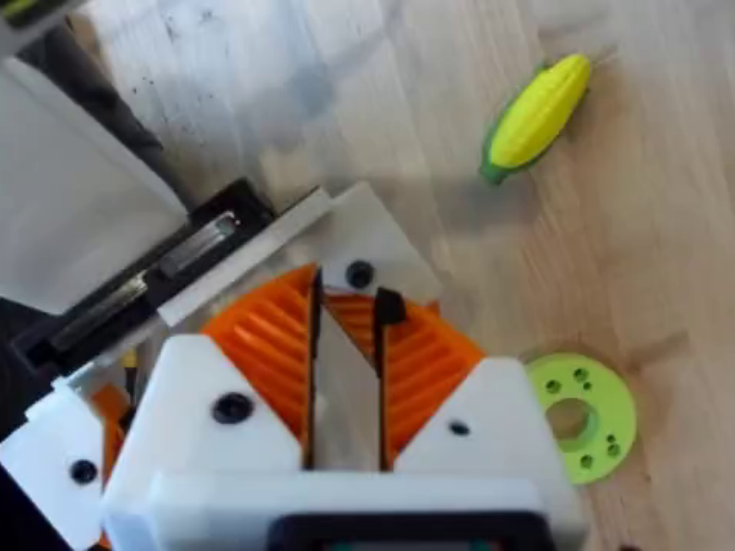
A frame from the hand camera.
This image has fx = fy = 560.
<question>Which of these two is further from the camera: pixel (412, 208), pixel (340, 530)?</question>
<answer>pixel (412, 208)</answer>
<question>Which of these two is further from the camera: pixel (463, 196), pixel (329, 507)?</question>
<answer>pixel (463, 196)</answer>
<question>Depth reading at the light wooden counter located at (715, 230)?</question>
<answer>37.9cm</answer>
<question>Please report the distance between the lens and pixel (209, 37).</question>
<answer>36.0cm</answer>
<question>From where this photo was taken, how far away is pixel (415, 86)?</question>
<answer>36.5cm</answer>
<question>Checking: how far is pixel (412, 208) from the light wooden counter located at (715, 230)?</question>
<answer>19.9cm</answer>
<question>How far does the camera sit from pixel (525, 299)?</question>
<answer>38.6cm</answer>
